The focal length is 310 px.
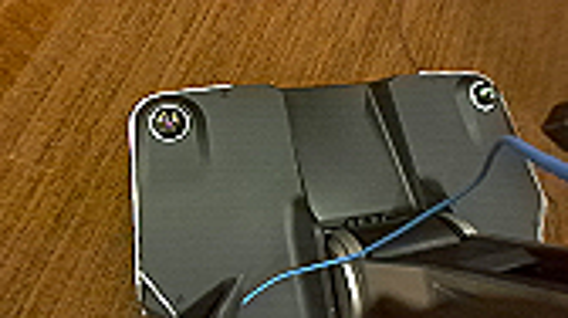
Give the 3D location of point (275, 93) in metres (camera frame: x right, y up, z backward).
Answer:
(-0.013, 0.105, -0.488)

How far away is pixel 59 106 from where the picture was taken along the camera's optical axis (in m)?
0.672

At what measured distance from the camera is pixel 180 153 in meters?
0.434

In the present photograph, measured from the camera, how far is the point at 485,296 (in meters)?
0.207

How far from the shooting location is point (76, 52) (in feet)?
2.285

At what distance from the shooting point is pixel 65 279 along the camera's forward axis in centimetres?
62.8

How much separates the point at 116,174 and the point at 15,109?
0.815ft

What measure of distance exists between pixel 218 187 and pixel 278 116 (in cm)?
14.4

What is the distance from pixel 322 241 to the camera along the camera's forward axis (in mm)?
401

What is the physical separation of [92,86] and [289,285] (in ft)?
2.035

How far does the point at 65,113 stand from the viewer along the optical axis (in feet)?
2.206

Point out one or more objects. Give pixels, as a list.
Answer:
- blue cable (407,228)

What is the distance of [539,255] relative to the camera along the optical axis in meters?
0.260

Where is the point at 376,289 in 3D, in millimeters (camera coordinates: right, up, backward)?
(99, -139, -326)

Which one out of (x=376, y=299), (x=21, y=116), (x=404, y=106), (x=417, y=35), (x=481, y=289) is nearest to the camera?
(x=481, y=289)

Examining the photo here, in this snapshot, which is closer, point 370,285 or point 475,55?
point 370,285

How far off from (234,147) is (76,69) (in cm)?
49.9

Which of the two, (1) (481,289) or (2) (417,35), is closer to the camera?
(1) (481,289)
